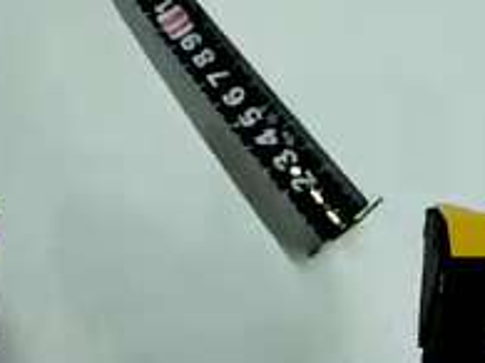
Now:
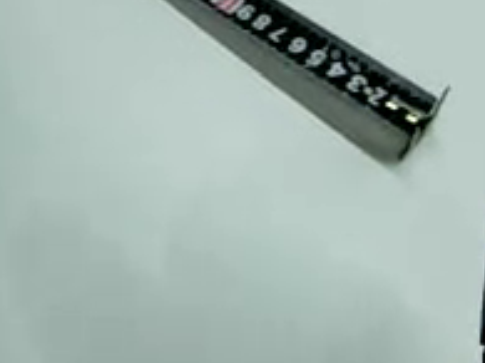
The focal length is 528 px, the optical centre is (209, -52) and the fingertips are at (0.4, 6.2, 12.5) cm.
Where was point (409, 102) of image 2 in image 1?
[336, 198]
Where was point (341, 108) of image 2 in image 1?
[262, 184]
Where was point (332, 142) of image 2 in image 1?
[246, 217]
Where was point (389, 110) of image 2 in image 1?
[311, 202]
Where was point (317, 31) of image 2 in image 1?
[259, 84]
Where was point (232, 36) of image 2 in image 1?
[169, 66]
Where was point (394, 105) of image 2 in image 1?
[319, 197]
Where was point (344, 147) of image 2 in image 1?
[257, 227]
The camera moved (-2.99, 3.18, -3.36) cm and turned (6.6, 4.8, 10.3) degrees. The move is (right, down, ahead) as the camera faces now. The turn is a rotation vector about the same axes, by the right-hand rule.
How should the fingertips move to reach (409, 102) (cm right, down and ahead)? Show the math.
Same point in image 1: (336, 198)
Lens distortion: large, but it has little effect on this depth
Without the rotation = (336, 198) rotated by (-6.6, -4.8, -10.3) degrees = (346, 246)
Parallax in y = 246 − 102 = 144 px
Pixels from centre = 246 − (-52) = 298 px
Depth = (focal length × move down − pixels from centre × move ahead) / parallax = (528 × 3.18 − 298 × (-3.36)) / 144 = (1679.04 − (-1001.28)) / 144 = 2680.32 / 144 = 18.6 cm
Right of the camera ≈ 7.7 cm
Down from the camera ≈ 5.9 cm
Offset = (right, down, depth) − fingertips = (7.7, 5.9, 18.6) − (0.4, 6.2, 12.5) = (7.3, -0.3, 6.1) cm
Between the fingers? no
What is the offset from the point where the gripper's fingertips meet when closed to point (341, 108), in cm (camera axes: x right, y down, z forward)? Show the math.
Same point in image 1: (262, 184)
Lens distortion: large, but it has little effect on this depth
Without the rotation = (262, 184) rotated by (-6.6, -4.8, -10.3) degrees = (269, 248)
Parallax in y = 248 − 108 = 140 px
Pixels from centre = 248 − (-52) = 300 px
Depth = (focal length × move down − pixels from centre × move ahead) / parallax = (528 × 3.18 − 300 × (-3.36)) / 140 = (1679.04 − (-1008)) / 140 = 2687.04 / 140 = 19.2 cm
Right of the camera ≈ 5.1 cm
Down from the camera ≈ 6.1 cm
Offset = (right, down, depth) − fingertips = (5.1, 6.1, 19.2) − (0.4, 6.2, 12.5) = (4.7, -0.1, 6.7) cm
Between the fingers? no
